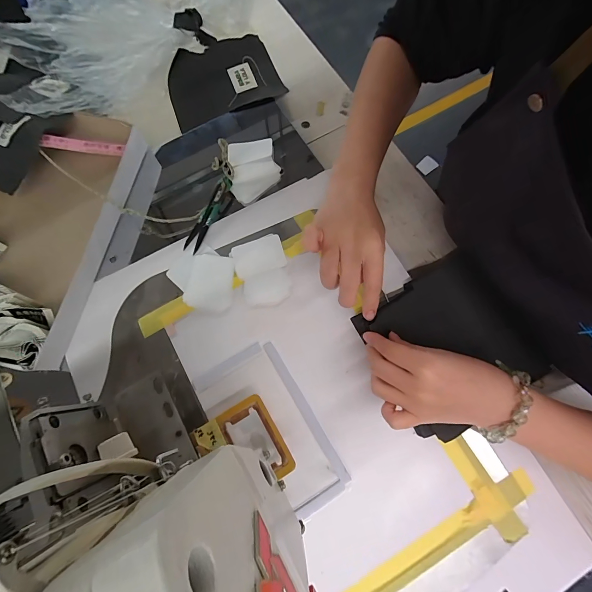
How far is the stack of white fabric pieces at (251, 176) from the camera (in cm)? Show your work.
Edge pixels: (247, 142), (247, 205)
Physical size: about 8.4 cm
Size in the image = 205 - 142 = 63 px
Focal length: about 310 px
Distance = focal length * physical size / size in the image = 310 * 8.4 / 63 = 41.3 cm
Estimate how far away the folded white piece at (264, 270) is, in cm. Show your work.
Edge pixels: (252, 241), (275, 305)
Physical size: about 8.1 cm
Size in the image = sqrt((275 - 252)^2 + (305 - 241)^2) = 68 px
Distance = focal length * physical size / size in the image = 310 * 8.1 / 68 = 36.9 cm
